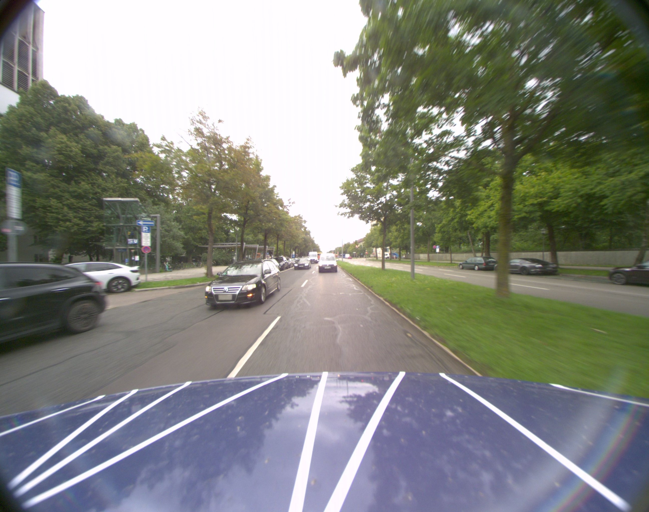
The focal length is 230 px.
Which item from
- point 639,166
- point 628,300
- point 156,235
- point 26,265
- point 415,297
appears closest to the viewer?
point 415,297

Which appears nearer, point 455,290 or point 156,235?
point 455,290

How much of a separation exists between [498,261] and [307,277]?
44.7 feet

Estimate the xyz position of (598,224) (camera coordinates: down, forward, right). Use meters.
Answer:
(-3.78, 25.59, 30.59)

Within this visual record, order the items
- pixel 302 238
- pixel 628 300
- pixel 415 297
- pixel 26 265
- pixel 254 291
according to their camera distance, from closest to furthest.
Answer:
pixel 254 291 < pixel 415 297 < pixel 628 300 < pixel 26 265 < pixel 302 238

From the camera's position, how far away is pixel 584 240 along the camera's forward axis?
2781cm

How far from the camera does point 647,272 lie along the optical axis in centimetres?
1115

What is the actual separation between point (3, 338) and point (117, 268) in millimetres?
9197

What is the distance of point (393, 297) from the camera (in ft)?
25.1

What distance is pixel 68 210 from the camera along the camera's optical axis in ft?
69.4

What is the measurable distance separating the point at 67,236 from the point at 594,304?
128 ft

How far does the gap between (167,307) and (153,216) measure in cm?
1850

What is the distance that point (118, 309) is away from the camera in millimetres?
8199

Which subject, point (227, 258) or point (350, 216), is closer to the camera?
point (350, 216)

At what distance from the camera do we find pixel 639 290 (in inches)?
428

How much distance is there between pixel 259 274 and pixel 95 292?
4.62 metres

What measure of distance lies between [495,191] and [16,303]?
31.3 m

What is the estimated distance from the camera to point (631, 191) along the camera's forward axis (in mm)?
11556

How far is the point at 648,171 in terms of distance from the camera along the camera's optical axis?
37.1 ft

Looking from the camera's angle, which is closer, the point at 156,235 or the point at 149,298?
the point at 149,298

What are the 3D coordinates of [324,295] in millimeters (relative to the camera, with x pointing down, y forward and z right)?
(1539, 9488, -69)

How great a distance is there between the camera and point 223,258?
36806 millimetres

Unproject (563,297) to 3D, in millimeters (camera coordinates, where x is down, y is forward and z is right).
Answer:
(1488, 8739, 9134)
